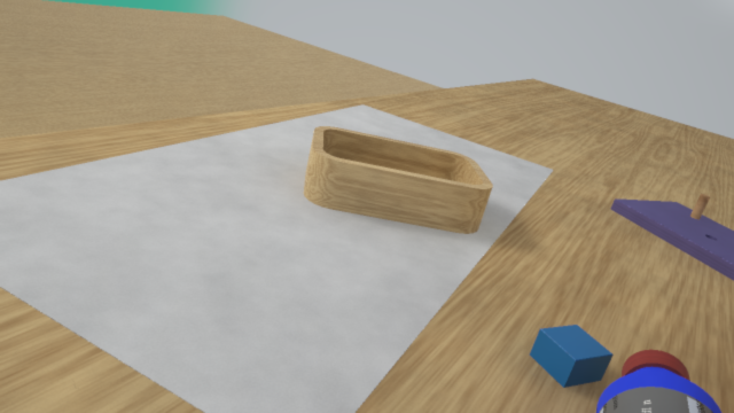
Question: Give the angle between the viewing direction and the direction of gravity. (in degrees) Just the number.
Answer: 68

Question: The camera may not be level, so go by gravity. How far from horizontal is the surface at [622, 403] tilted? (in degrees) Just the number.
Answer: 55

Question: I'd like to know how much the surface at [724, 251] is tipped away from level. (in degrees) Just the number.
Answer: 1

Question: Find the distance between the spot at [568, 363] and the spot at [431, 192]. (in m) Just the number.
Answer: 0.181

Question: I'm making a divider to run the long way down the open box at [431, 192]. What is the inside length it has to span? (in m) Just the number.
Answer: 0.132

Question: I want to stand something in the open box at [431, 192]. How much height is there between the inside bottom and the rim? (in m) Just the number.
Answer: 0.031

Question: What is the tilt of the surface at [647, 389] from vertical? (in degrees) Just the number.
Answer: 58

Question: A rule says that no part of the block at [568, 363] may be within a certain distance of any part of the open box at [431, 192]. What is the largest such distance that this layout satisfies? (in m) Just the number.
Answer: 0.145

